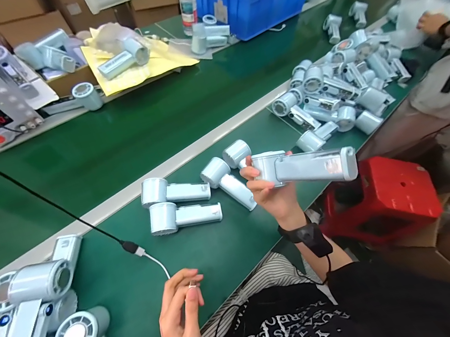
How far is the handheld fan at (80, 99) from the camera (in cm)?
56.4
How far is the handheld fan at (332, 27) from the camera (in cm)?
87.0
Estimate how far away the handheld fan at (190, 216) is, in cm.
41.7
